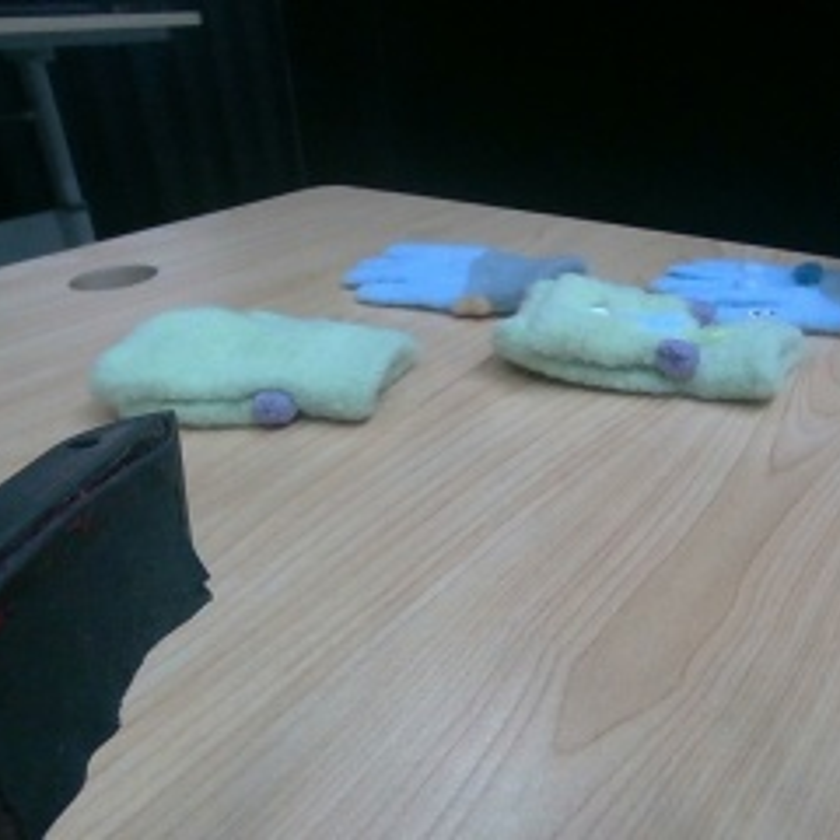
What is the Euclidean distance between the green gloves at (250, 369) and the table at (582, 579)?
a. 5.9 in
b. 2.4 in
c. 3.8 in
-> a.
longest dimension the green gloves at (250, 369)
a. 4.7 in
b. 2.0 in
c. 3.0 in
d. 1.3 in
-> a.
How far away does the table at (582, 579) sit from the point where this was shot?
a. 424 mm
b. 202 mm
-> b.
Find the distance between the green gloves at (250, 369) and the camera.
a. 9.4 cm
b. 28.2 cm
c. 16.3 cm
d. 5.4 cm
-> b.
